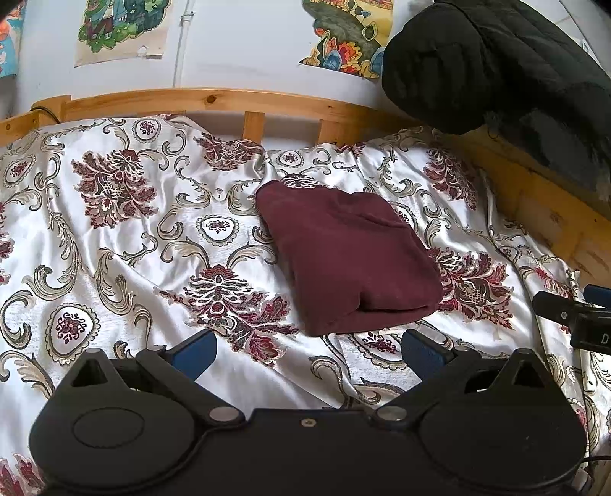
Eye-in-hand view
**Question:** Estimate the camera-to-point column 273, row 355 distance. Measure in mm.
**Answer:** 244 mm

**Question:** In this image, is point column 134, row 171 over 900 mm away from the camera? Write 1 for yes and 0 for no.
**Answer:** 0

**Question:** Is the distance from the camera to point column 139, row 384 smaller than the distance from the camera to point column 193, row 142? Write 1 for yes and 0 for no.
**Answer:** 1

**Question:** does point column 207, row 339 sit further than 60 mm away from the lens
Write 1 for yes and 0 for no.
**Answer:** 1

